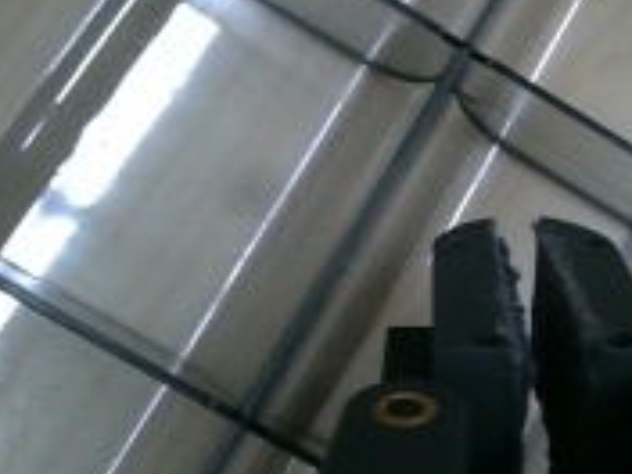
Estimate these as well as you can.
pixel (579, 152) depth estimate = 120 mm.
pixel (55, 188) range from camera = 131 mm.
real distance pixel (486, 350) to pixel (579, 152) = 56 mm.
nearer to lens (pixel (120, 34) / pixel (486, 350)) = Pixel (486, 350).
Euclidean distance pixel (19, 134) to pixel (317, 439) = 68 mm.
